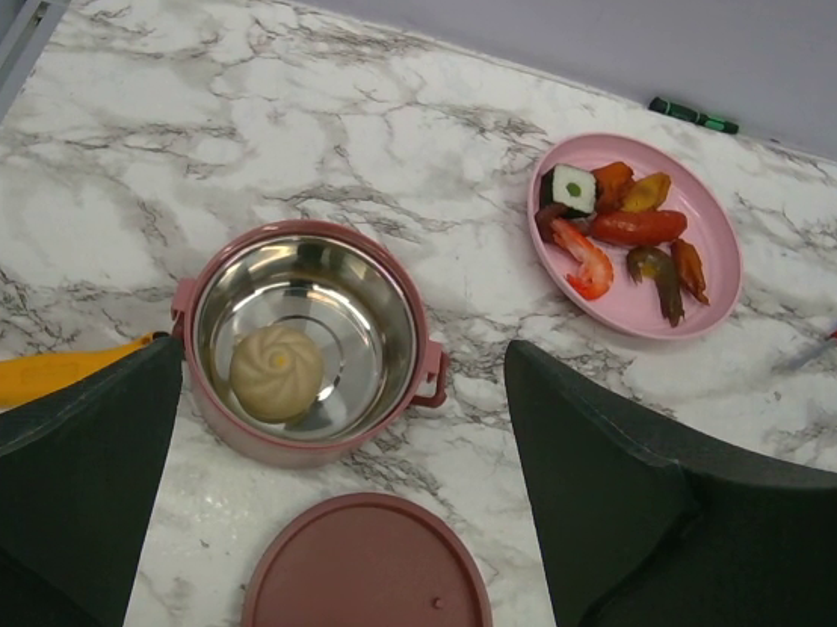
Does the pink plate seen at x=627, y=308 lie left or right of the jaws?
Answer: The pink plate seen at x=627, y=308? right.
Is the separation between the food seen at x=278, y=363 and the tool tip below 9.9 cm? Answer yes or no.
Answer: no
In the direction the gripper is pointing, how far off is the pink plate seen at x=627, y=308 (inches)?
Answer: 8.3 in or so.
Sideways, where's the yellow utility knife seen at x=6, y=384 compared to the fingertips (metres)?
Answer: My estimate is 0.206 m left.
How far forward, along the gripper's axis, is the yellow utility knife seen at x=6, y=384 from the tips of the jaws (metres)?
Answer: About 0.092 m.
